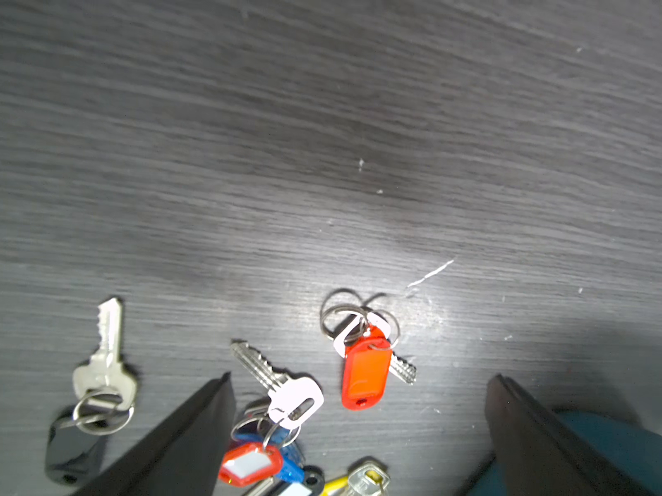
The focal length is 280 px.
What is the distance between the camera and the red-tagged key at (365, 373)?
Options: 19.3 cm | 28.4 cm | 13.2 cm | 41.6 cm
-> 13.2 cm
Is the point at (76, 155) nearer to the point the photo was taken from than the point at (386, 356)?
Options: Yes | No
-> Yes
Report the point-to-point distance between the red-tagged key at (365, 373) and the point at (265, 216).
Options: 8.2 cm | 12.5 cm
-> 8.2 cm
